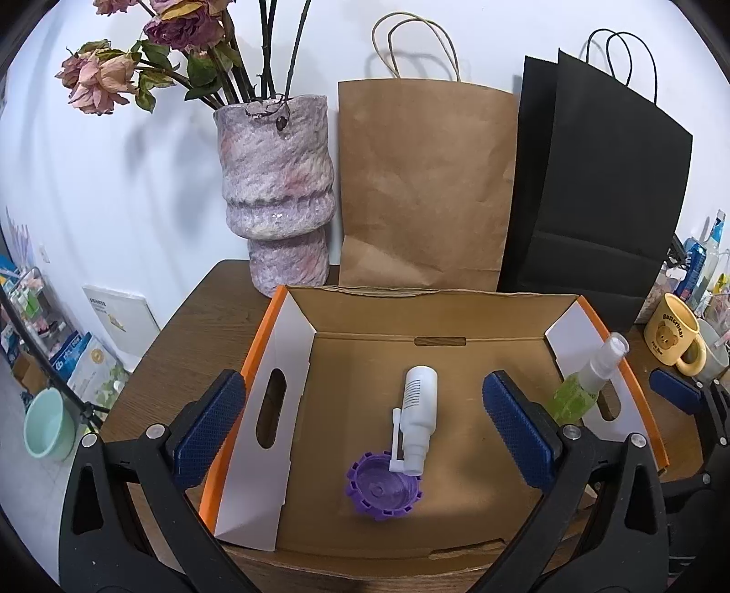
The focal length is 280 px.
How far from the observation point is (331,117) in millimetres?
290

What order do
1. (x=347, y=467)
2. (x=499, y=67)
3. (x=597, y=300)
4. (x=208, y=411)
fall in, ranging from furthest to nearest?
1. (x=597, y=300)
2. (x=499, y=67)
3. (x=347, y=467)
4. (x=208, y=411)

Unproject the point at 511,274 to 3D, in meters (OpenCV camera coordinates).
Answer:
(0.173, -0.017, 0.295)

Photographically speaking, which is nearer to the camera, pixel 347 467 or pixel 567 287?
pixel 347 467

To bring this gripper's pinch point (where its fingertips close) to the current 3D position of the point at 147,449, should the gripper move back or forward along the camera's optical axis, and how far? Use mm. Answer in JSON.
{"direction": "back", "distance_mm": 81}

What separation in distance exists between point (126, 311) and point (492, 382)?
912 millimetres

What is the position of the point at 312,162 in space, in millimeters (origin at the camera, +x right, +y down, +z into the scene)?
(-50, -125, 254)

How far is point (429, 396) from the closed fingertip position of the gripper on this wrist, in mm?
109

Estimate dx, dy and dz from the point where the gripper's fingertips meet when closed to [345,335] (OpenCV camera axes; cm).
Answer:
(-1.8, 1.3, 16.1)

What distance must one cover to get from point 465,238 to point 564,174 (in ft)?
0.446

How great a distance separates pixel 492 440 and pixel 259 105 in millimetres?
353

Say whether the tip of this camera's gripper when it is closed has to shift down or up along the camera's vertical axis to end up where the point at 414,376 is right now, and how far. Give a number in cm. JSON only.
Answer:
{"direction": "down", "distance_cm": 3.8}

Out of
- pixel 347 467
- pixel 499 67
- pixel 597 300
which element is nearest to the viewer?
pixel 347 467

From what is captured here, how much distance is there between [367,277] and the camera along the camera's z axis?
351 mm

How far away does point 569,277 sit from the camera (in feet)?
0.864

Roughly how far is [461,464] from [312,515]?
122 mm

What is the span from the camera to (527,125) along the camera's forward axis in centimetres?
23.1

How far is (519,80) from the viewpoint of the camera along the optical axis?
0.233 meters

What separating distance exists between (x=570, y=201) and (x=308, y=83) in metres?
0.329

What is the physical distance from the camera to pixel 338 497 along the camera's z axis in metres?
0.163

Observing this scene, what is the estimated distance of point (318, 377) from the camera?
252 mm

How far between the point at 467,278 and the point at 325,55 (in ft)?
1.075

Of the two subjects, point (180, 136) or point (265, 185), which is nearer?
point (265, 185)

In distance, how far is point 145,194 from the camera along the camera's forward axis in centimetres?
39.1

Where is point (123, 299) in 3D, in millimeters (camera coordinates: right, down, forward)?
(-677, 29, 580)

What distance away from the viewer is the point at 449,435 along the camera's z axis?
8.07 inches

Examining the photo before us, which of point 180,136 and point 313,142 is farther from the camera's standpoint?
point 180,136
